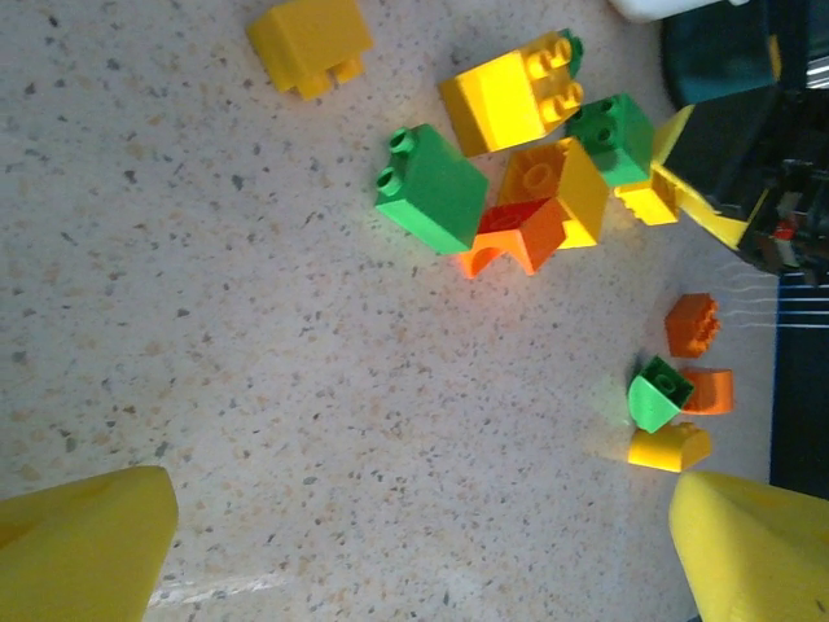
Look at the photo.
Prompt: Give the end-effector-frame move to the green lego at (430, 191), all three parts. [m]
Response: right 0.002 meters, up 0.030 meters, forward 0.107 meters

Prompt: Tell me the along-axis distance from the gripper's tips to the yellow brick at (303, 39). [m]
Response: 0.090 meters

Prompt: wrist cam: the yellow brick at (303, 39) above or below the jaws' center line, how far
[m]
Response: up 0.077 meters

Prompt: Lateral offset direction of the green brick at (661, 391) relative to the TCP: left or right?
Response: right

Prompt: How far laterally do the gripper fingers have to travel to be aligned with the yellow brick at (303, 39) (m)?
Response: left 0.034 meters

Prompt: tcp to the green brick at (661, 391) along the approach axis, how far
[m]
Response: 0.193 meters

